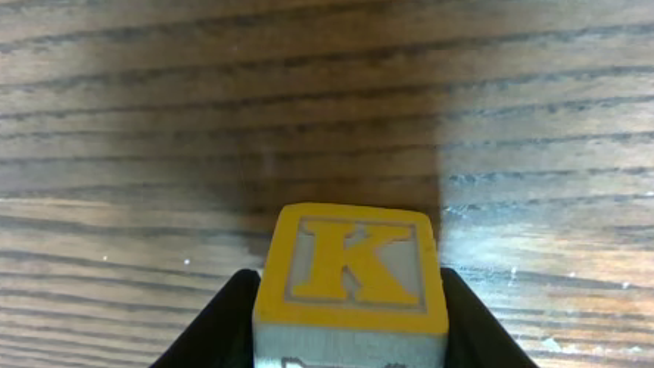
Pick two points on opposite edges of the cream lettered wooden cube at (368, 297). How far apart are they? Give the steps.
Actual size ≈ 3.1 cm
Endpoints: (257, 297), (444, 297)
Size in pixels = 444 - 257 = 187 px
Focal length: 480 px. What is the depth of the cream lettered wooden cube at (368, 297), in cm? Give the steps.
Depth = focal length × actual size / size in pixels = 480 × 3.1 / 187 = 8.0 cm
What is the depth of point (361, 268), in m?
0.083
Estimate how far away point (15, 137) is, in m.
0.095
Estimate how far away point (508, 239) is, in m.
0.098
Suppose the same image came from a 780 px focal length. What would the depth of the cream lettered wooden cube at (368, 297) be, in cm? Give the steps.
Depth = focal length × actual size / size in pixels = 780 × 3.1 / 187 = 12.9 cm
